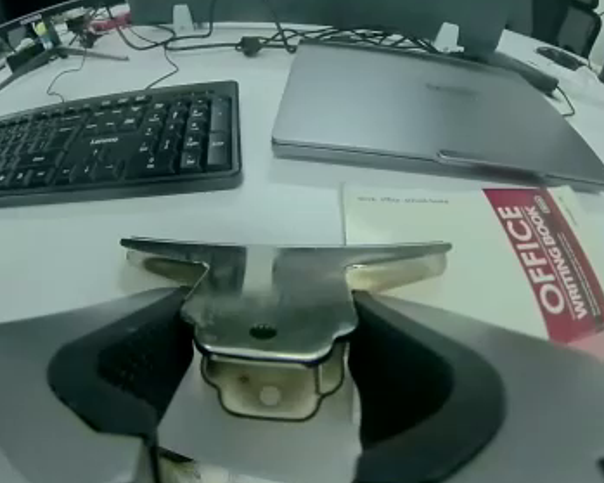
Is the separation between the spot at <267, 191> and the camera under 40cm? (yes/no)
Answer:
yes
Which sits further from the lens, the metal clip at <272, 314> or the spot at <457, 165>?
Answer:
spot at <457, 165>
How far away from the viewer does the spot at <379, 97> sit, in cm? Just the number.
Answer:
21.7
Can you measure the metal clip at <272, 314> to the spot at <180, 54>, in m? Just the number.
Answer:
0.432
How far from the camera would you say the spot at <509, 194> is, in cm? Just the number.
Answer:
17.3
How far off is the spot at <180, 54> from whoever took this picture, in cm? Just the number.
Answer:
32.1
